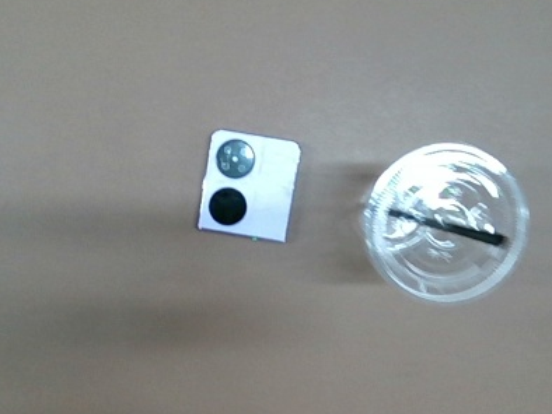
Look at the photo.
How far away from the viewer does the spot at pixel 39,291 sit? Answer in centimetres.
Approx. 46.4 cm.

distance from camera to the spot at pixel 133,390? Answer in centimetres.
Approx. 47.0 cm.

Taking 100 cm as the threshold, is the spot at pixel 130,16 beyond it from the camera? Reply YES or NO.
NO.

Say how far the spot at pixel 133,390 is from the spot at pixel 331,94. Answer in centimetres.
Approx. 31.0 cm.

